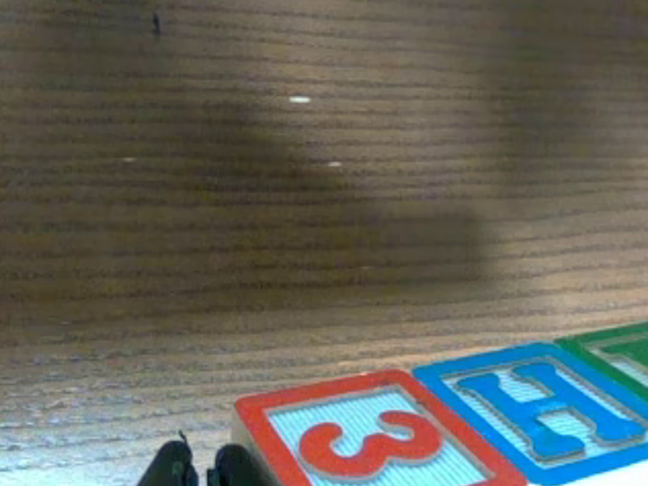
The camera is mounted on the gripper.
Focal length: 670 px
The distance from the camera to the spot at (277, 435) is 9.2 cm.
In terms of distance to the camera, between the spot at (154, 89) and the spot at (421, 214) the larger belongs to the spot at (421, 214).
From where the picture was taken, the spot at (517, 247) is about 19.1 cm away.
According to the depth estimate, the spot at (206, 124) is 15.2 cm from the camera.
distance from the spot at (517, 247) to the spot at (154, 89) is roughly 10.6 cm
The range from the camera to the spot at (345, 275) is 16.7 cm.
